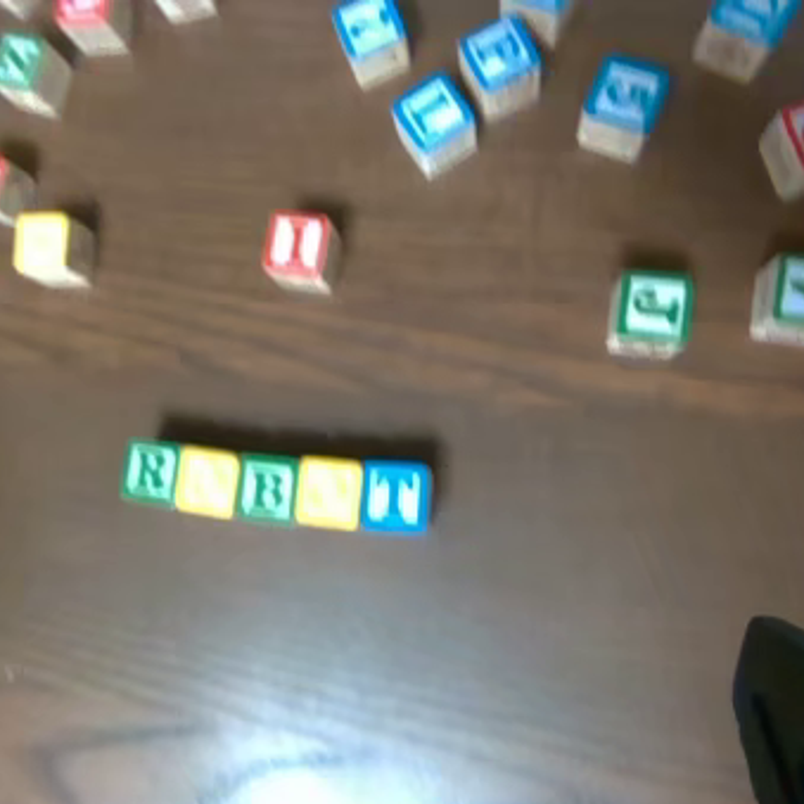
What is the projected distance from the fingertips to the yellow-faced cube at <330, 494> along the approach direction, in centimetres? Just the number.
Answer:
24.5
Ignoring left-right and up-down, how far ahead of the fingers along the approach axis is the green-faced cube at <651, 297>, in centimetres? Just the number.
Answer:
26.1
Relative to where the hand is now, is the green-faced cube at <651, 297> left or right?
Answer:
right
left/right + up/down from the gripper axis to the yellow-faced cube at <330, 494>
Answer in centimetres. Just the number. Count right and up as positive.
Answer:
(0.3, -11.0)
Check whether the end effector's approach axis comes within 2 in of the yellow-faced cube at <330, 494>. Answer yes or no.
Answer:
no
